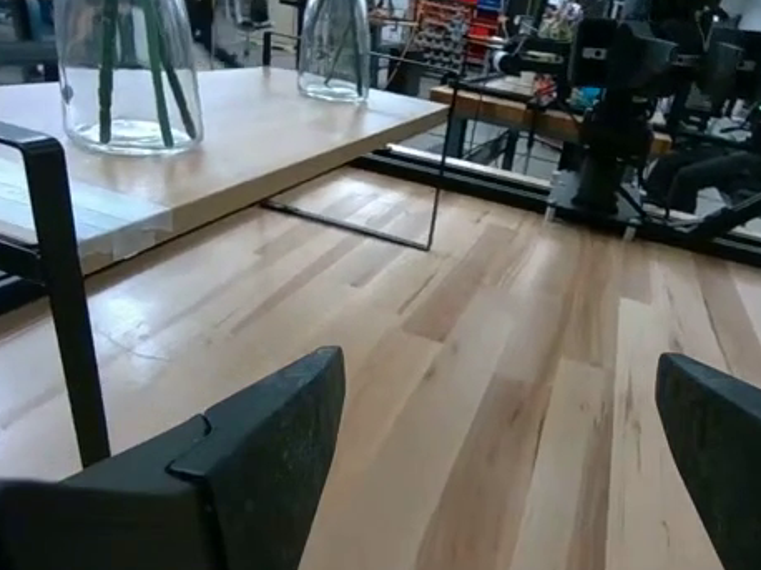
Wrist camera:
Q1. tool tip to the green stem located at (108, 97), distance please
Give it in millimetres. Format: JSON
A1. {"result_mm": 231}

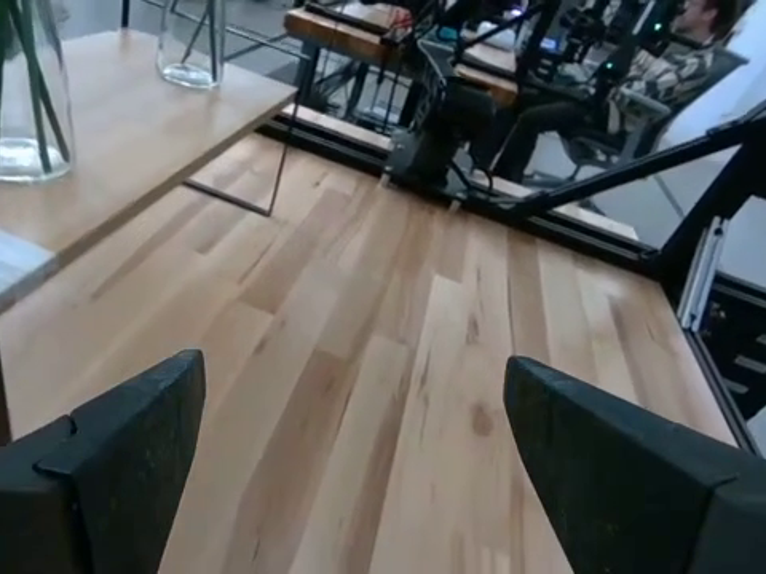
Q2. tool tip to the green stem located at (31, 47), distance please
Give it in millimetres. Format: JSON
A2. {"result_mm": 250}

